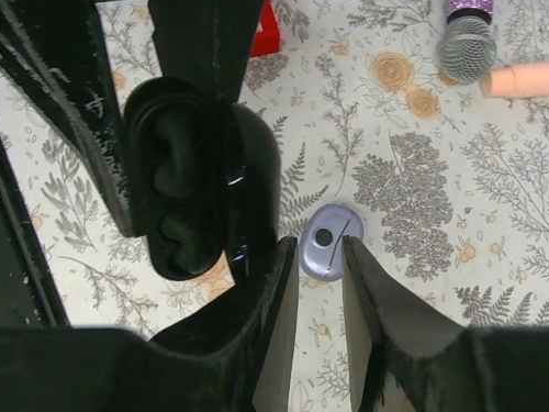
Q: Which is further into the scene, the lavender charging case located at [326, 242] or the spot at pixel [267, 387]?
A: lavender charging case located at [326, 242]
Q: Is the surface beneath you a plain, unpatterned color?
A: No, it has a pattern of plants and flowers.
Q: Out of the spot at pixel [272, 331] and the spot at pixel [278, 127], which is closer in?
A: spot at pixel [272, 331]
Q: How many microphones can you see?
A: You can see one microphone.
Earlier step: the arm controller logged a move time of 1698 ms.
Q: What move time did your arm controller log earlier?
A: 1698 ms
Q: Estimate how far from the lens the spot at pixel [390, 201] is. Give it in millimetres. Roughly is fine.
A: 411
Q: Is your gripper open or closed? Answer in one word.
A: Open
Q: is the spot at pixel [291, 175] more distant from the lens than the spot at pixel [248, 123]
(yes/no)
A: yes
